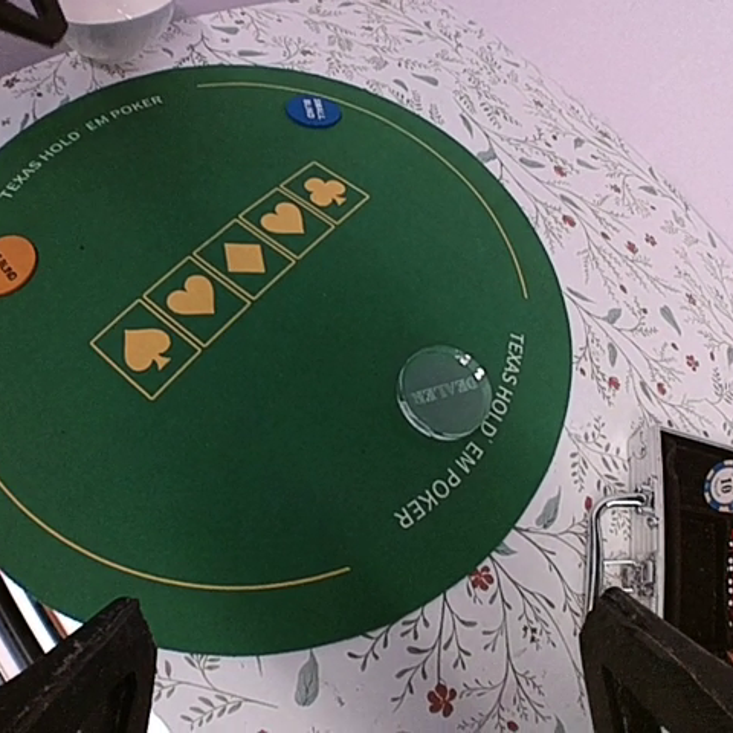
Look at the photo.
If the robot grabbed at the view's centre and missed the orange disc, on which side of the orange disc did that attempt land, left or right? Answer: right
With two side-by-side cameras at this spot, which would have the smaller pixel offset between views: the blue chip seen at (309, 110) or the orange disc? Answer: the blue chip
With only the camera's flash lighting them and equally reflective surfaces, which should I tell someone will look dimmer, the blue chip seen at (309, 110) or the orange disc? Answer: the blue chip
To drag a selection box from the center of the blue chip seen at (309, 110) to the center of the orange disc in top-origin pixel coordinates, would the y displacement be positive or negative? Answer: positive
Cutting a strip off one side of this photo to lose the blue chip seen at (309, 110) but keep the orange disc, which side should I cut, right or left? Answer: right
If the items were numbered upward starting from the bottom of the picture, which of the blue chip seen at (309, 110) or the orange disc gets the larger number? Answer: the blue chip
